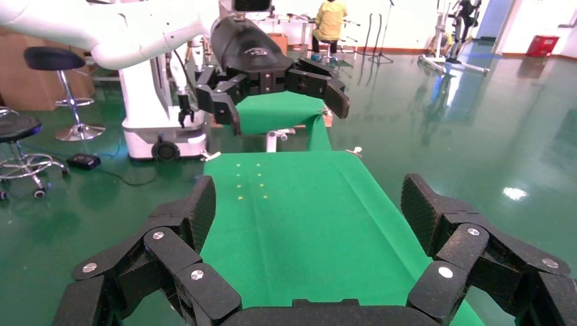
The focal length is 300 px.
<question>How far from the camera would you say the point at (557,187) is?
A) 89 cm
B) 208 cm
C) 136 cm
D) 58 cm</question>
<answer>B) 208 cm</answer>
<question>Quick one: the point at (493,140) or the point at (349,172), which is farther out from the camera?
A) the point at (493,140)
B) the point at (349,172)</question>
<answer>A) the point at (493,140)</answer>
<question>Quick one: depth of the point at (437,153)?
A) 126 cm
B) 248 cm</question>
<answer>B) 248 cm</answer>
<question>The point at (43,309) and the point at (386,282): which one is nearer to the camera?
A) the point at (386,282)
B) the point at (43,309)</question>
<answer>A) the point at (386,282)</answer>
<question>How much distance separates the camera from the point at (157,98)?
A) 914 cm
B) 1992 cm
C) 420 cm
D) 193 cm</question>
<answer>D) 193 cm</answer>
